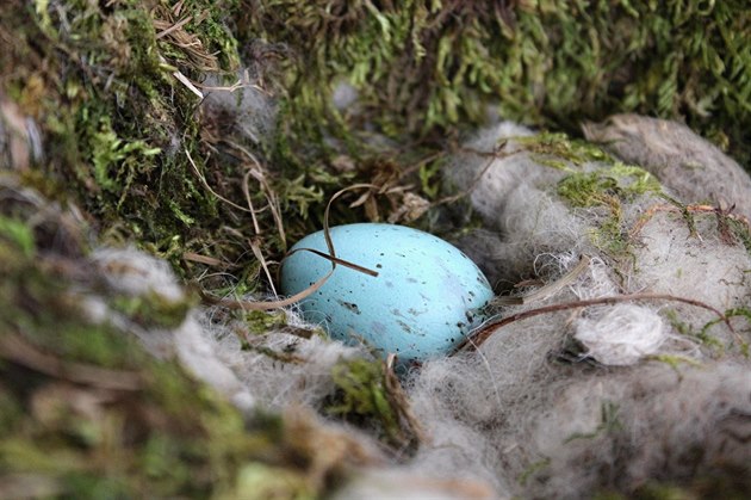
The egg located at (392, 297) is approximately 1.6 cm in width.
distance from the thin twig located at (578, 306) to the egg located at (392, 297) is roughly 2.3 cm
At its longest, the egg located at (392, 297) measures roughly 2.5 cm.
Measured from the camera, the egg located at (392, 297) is 13.8 cm away.
